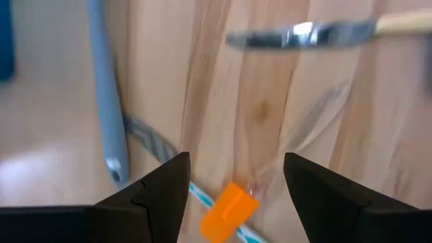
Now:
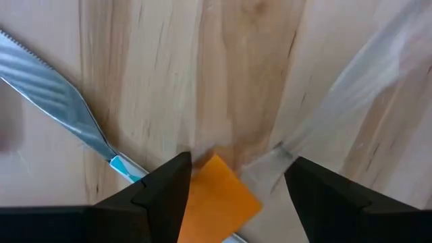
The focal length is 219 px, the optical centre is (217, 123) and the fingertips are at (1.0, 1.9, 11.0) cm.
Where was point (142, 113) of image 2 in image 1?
[207, 164]
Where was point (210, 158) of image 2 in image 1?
[230, 182]
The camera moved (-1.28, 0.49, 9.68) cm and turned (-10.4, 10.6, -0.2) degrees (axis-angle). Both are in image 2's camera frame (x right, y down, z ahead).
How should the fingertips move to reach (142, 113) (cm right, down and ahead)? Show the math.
In image 1: (207, 164)
Lens distortion: small
With the camera's turn undone = (207, 164) rotated by (10.4, -10.6, 0.2) degrees = (166, 124)
Parallax in x = 166 - 142 = 24 px
Pixels from centre = 166 - 217 = -51 px
Depth = (focal length * move right - pixels from centre * move ahead) / parallax = (219 * (-1.28) - (-51) * 9.68) / 24 = (-280.32 - (-493.68)) / 24 = 213.36 / 24 = 8.9 cm
Right of the camera = (x - centre x) * depth / focal length = (142 - 217) * 8.9 / 219 = -3.0 cm
Down from the camera = (y - centre y) * depth / focal length = (113 - 123) * 8.9 / 219 = -0.4 cm
From the fingertips = (right, down, depth) - fingertips = (-3.0, -0.4, 8.9) - (1.0, 1.9, 11.0) = (-4.0, -2.3, -2.1) cm
Would the fingertips close on that exact spot? no
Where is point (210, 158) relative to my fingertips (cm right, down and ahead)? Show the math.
In image 1: (230, 182)
Lens distortion: too large to triangulate
Depth by eye ≈ 10.8 cm
Right of the camera = (x - centre x) * depth / focal length = (210 - 217) * 10.8 / 219 = -0.3 cm
Down from the camera = (y - centre y) * depth / focal length = (158 - 123) * 10.8 / 219 = 1.7 cm
From the fingertips = (right, down, depth) - fingertips = (-0.3, 1.7, 10.8) - (1.0, 1.9, 11.0) = (-1.3, -0.2, -0.2) cm
Would the fingertips close on that exact spot? yes
